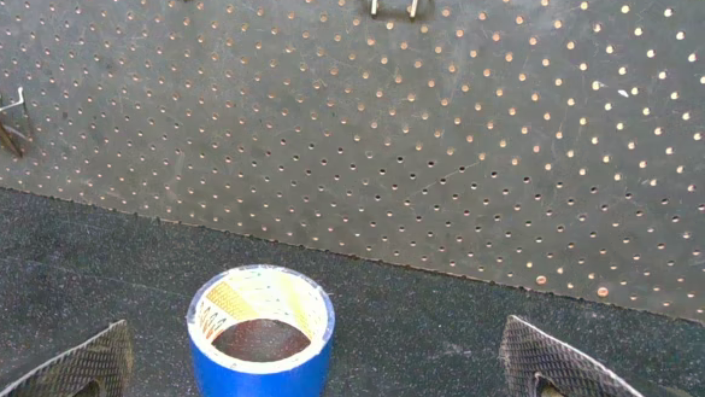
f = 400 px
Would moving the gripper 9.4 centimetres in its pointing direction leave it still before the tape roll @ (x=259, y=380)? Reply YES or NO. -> NO.
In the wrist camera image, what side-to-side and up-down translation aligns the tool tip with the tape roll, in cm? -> 3.2 centimetres to the left; 10.7 centimetres down.
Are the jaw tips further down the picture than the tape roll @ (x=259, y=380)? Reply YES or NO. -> NO.
